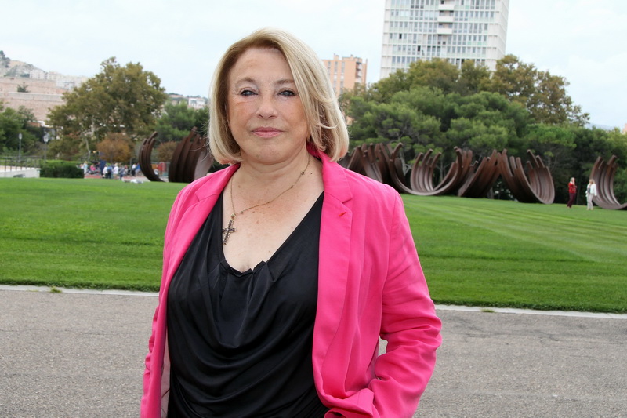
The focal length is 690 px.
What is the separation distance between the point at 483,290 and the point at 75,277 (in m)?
4.33

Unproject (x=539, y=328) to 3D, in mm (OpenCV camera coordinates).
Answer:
(1925, 1021, 5840)

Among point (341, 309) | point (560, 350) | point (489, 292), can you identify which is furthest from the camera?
point (489, 292)

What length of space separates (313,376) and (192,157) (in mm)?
27436

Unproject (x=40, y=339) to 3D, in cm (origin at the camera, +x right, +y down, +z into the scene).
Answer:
(-195, 93, 489)

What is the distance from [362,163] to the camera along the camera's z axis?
100.0ft

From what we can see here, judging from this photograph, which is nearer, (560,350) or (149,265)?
(560,350)

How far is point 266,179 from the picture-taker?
2.07 m

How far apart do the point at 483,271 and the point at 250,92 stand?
7.30 meters

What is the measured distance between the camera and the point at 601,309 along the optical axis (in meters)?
6.74

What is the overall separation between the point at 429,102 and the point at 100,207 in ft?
134

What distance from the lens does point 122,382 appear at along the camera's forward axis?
13.5 feet

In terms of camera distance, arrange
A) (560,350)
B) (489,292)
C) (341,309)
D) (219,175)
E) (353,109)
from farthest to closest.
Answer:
(353,109)
(489,292)
(560,350)
(219,175)
(341,309)

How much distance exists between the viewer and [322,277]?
1.75 metres

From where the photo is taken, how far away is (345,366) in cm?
178

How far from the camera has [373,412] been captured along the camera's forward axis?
5.83 feet

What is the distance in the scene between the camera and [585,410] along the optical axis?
3.99 metres

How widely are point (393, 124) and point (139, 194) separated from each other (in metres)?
33.3

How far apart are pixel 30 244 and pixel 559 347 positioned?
23.2 ft

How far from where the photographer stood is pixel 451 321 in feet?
19.7

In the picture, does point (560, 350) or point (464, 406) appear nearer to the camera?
point (464, 406)

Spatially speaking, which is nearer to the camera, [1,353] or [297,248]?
[297,248]

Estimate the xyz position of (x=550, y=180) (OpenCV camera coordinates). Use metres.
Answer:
(10.64, -1.27, 30.80)
